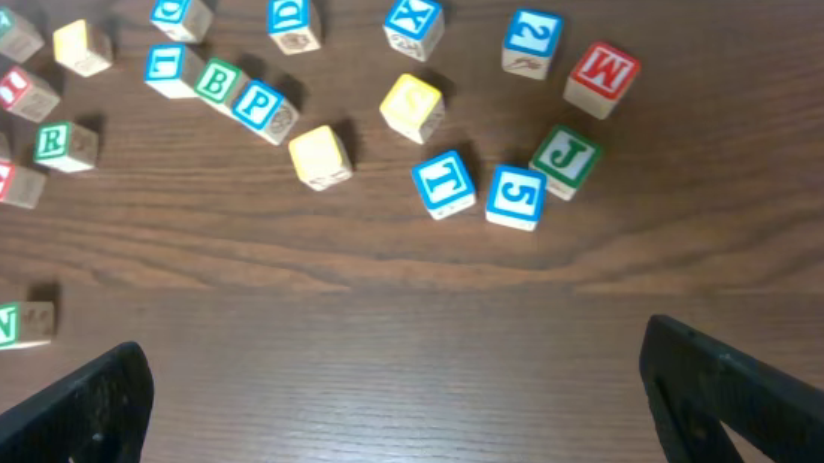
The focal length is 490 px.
If the photo were rotated 180 degrees, which side of the pale yellow cube seen at (81, 42) would the pale-yellow-topped wooden cube seen at (412, 106) be on, right or left? Left.
To drag a cursor across this photo from the blue-framed cube seen at (417, 17) to the pale yellow cube seen at (81, 42), which way would you move the mouse, right or left? Left.
